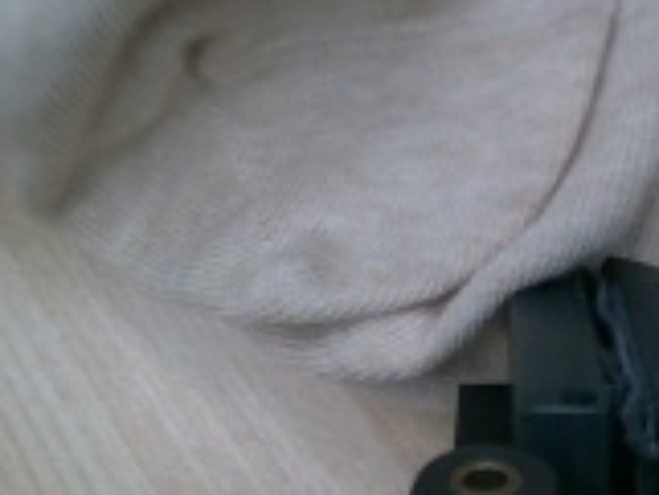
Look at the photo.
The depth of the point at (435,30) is 0.090 metres.
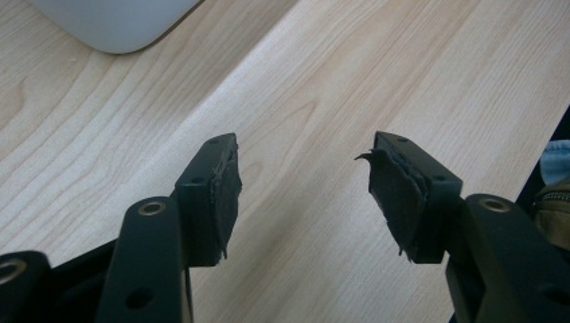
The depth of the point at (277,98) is 0.170 metres.
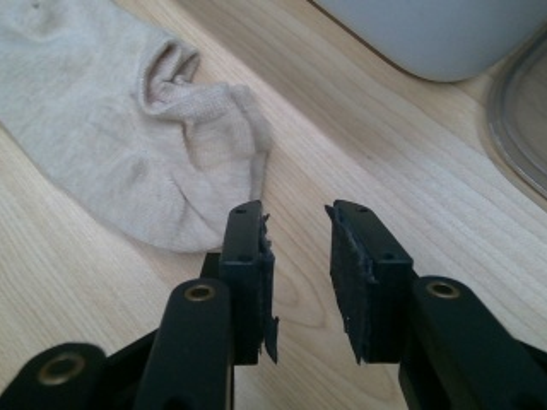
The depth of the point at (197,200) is 0.160 metres.
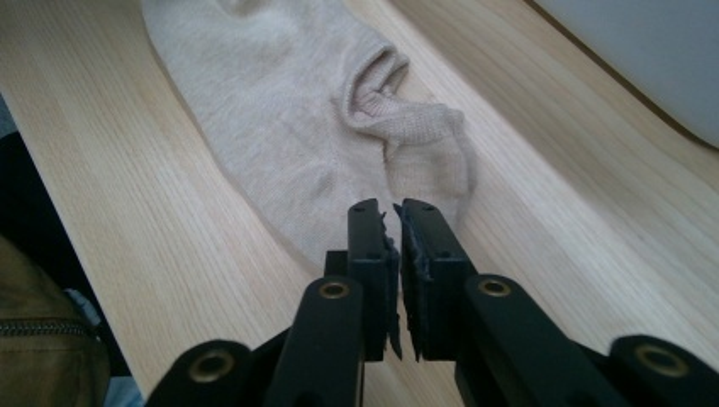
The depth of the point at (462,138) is 0.148 metres.
